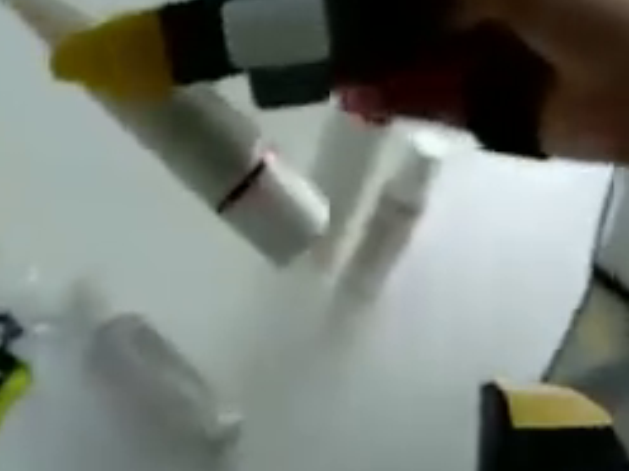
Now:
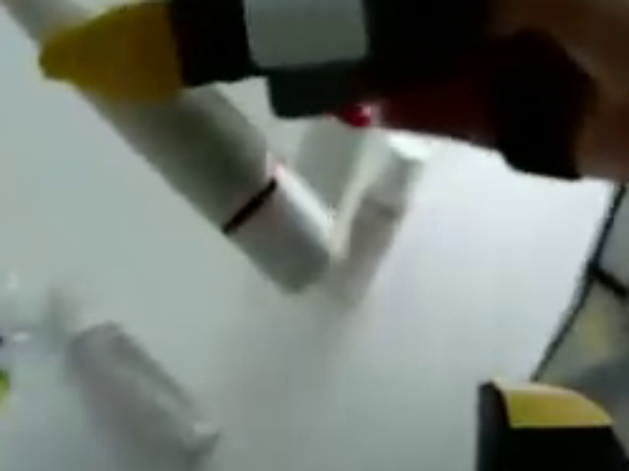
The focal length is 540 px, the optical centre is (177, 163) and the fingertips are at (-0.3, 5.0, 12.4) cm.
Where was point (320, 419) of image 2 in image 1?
[333, 416]
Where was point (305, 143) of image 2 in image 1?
[324, 140]
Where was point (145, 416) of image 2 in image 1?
[168, 406]
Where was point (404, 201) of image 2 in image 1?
[423, 198]
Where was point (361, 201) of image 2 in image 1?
[379, 198]
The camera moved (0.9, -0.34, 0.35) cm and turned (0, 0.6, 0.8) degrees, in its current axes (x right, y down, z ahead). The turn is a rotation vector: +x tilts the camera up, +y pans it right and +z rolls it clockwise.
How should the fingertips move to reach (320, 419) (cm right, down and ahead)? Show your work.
Match in image 1: (333, 416)
Lens distortion: too large to triangulate
Depth by eye ~ 27.0 cm
Right of the camera ~ 8.0 cm
Down from the camera ~ 14.3 cm
From the fingertips = (right, down, depth) - fingertips = (8.0, 14.3, 27.0) - (-0.3, 5.0, 12.4) = (8.3, 9.3, 14.6) cm
Between the fingers? no
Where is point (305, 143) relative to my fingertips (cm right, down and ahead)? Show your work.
Match in image 1: (324, 140)
Lens distortion: small
With the camera's turn undone = (324, 140) rotated by (0, -0.6, -0.8) degrees = (318, 138)
Parallax in x = 318 - 305 = 13 px
Pixels from centre = 318 - 177 = 141 px
Depth = (focal length * move right - pixels from centre * move ahead) / parallax = (540 * 0.9 - 141 * 0.35) / 13 = (486 - 49.35) / 13 = 436.65 / 13 = 33.6 cm
Right of the camera = (x - centre x) * depth / focal length = (305 - 177) * 33.6 / 540 = 8.0 cm
Down from the camera = (y - centre y) * depth / focal length = (143 - 163) * 33.6 / 540 = -1.2 cm
From the fingertips = (right, down, depth) - fingertips = (8.0, -1.2, 33.6) - (-0.3, 5.0, 12.4) = (8.3, -6.2, 21.2) cm
Between the fingers? no
